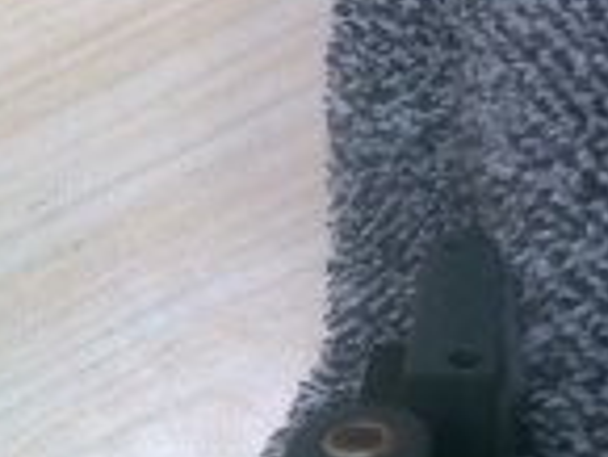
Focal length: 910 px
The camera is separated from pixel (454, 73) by one hundred seven millimetres.
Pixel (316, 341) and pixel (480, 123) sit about sixty-three millimetres from each other.
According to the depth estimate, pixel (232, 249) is one hundred sixty-three millimetres from the camera.
